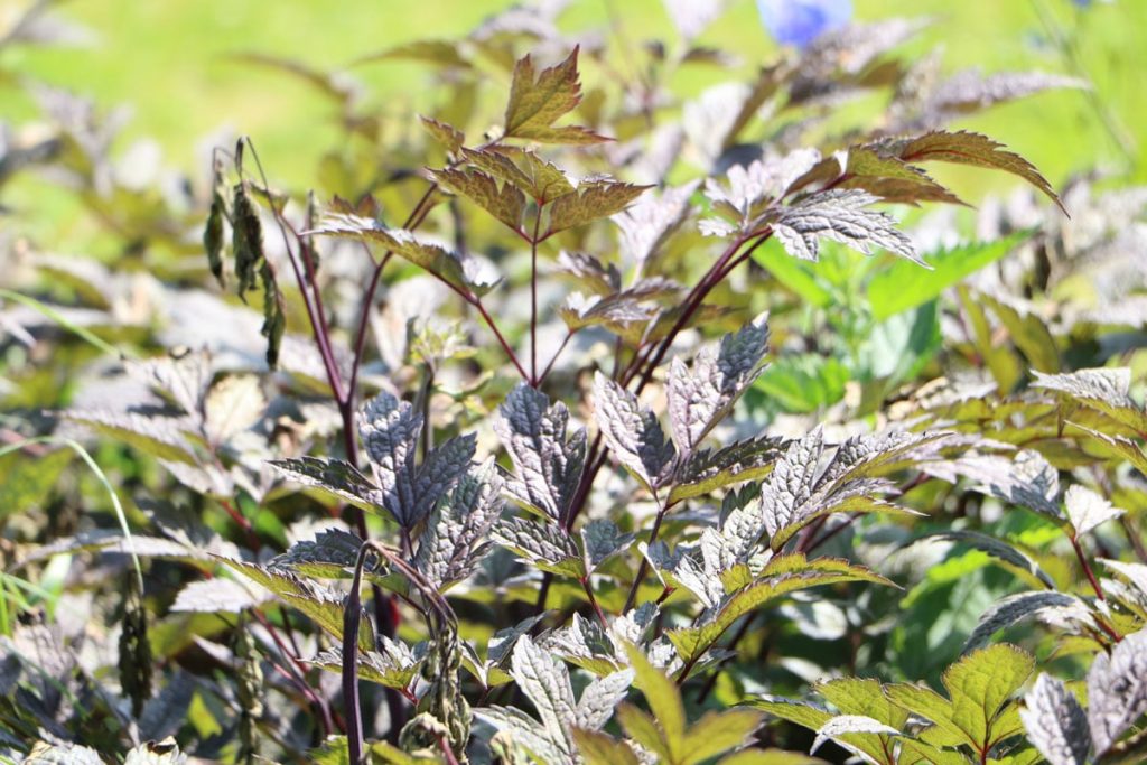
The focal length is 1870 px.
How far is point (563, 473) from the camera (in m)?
0.640
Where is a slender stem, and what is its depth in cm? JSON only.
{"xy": [660, 355], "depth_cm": 67.8}
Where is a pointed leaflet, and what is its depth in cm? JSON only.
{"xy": [759, 598], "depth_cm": 58.9}
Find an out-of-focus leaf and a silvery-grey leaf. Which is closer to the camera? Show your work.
Out-of-focus leaf: at (410, 251), depth: about 66.1 cm
Silvery-grey leaf: at (988, 91), depth: about 91.1 cm
Compare the depths: 66.1 < 91.1
Closer to the camera: out-of-focus leaf
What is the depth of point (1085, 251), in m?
0.935
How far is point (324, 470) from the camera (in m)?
0.635
